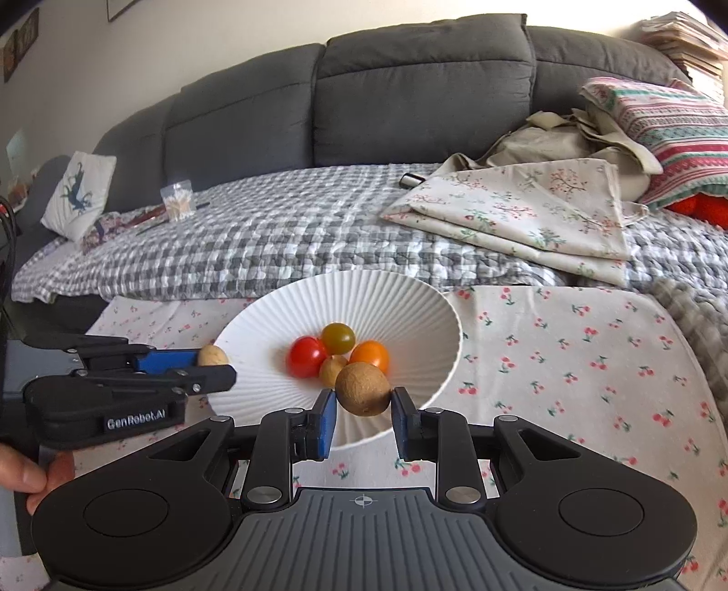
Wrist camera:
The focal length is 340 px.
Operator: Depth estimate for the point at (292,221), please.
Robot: 46.1 cm
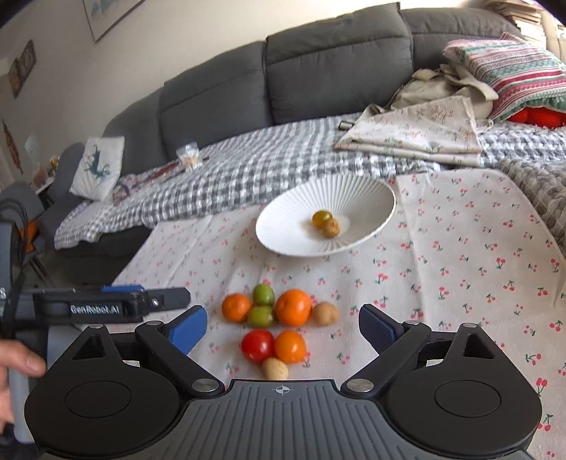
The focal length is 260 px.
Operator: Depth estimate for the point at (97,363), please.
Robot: 5.6 cm
